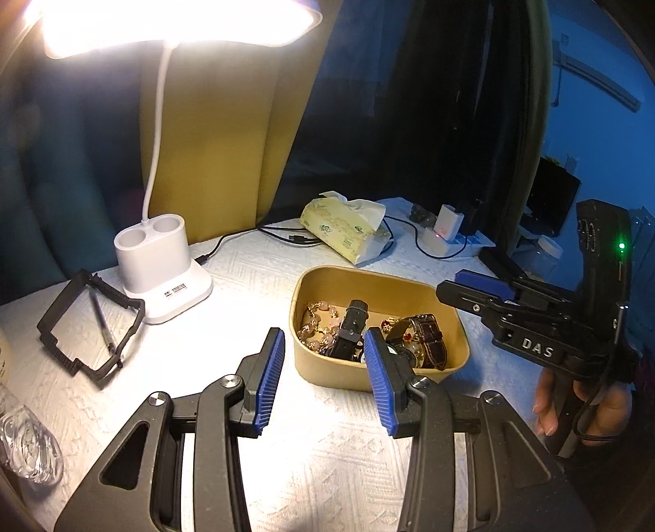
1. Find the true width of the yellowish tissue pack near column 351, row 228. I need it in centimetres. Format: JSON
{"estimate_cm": 8.7}
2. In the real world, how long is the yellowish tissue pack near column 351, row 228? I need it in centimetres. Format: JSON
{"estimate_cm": 12.4}
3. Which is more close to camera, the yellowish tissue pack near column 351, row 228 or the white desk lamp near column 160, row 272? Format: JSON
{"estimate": "white desk lamp"}
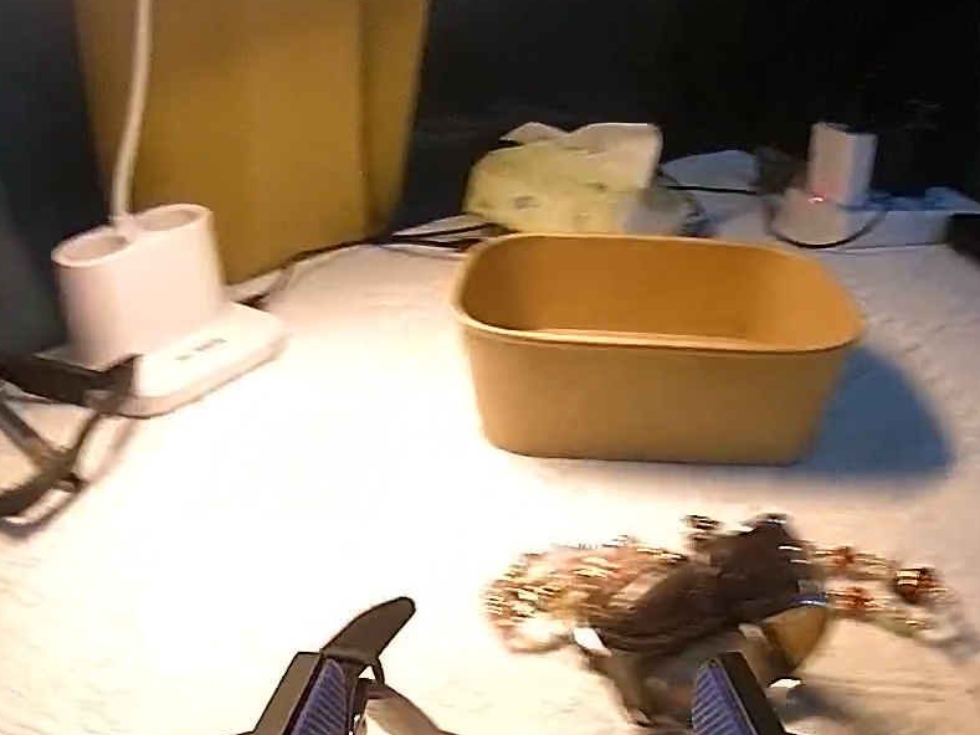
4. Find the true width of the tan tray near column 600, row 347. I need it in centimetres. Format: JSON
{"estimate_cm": 14.1}
